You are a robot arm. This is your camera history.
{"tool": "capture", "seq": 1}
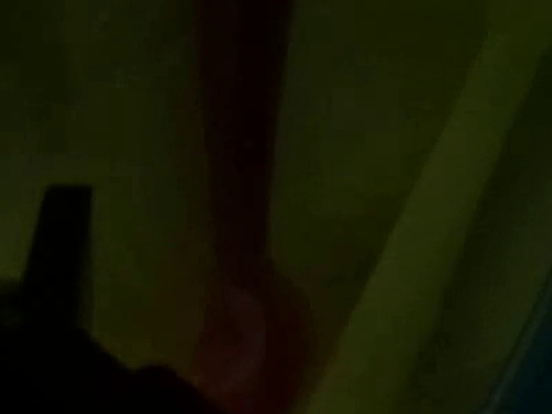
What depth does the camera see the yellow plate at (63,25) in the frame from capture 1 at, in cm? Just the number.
15.2
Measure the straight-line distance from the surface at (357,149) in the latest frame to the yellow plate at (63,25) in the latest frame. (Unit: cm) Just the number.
5.9
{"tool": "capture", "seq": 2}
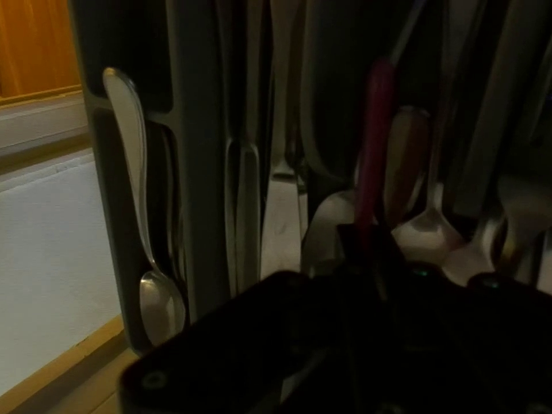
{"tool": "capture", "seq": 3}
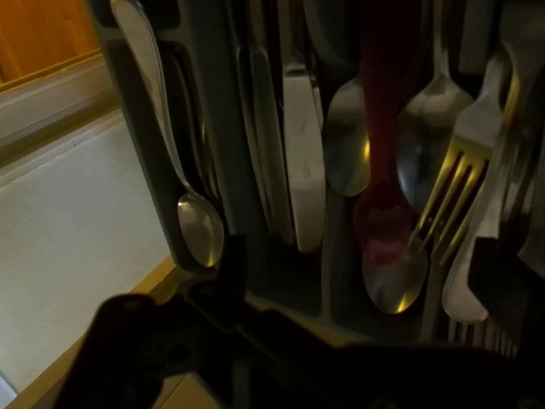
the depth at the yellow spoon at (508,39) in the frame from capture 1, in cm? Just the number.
17.5
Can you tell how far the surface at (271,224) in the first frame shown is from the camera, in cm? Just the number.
18.7
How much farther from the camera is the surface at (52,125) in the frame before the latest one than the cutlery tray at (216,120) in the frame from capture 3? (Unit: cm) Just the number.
130.0
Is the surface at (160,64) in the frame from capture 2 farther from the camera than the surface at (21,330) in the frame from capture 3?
No
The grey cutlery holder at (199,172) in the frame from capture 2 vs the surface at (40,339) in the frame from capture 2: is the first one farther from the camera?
No
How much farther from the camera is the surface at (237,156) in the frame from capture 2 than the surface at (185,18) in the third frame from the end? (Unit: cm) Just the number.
5.6
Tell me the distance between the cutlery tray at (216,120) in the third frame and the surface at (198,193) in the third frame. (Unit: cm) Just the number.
7.1
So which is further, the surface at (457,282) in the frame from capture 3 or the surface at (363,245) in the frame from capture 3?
surface at (363,245) in the frame from capture 3
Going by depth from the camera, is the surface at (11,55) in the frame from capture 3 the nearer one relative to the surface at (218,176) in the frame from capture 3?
No
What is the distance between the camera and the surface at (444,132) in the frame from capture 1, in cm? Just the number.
18.4
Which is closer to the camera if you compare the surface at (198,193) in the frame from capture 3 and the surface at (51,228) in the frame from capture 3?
surface at (198,193) in the frame from capture 3
